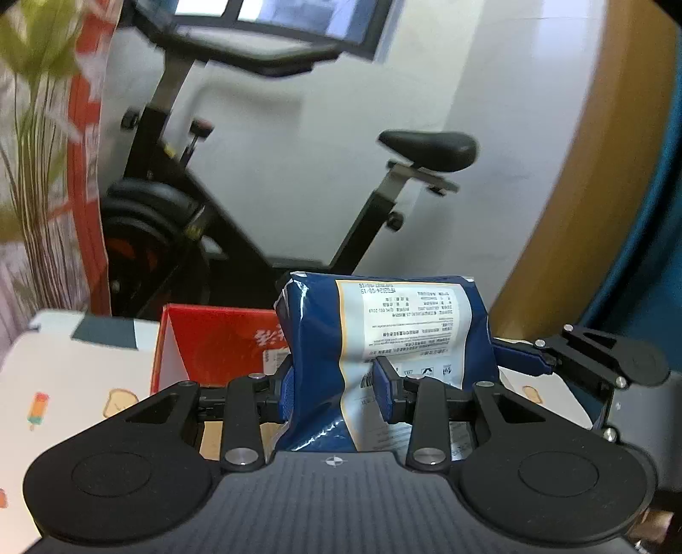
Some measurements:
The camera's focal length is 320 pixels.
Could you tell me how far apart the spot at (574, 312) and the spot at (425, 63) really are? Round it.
about 87 cm
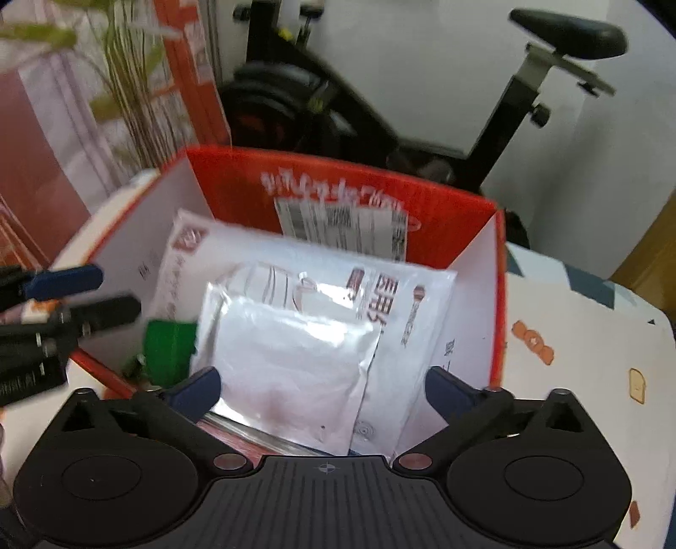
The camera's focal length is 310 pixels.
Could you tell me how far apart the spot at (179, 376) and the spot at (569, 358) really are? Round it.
about 40 cm
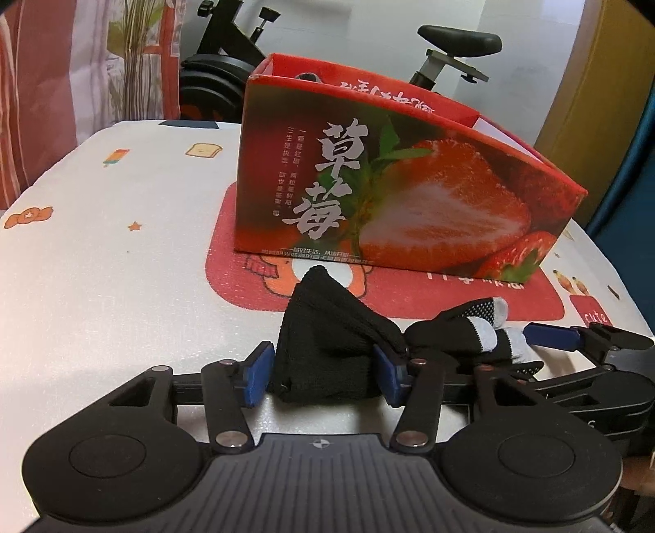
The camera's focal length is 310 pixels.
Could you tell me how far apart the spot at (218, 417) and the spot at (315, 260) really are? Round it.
about 18 cm
